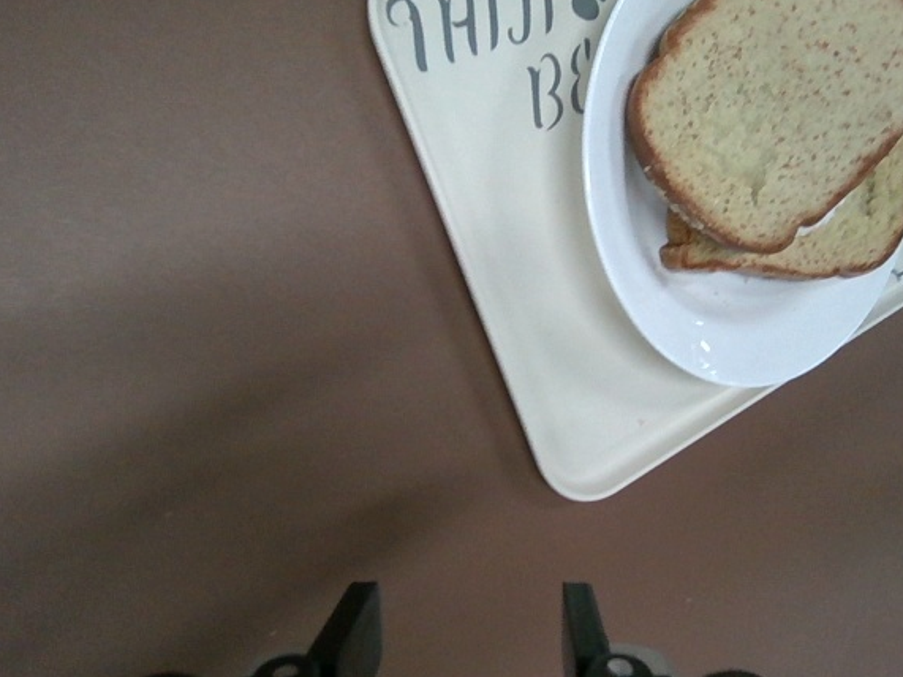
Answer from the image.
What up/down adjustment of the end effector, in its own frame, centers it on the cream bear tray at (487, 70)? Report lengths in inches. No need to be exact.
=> 8 inches up
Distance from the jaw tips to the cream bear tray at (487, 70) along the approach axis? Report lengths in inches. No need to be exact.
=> 5 inches
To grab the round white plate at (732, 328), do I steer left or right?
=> right
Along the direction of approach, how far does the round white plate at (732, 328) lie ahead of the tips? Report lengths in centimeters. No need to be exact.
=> 18 centimeters
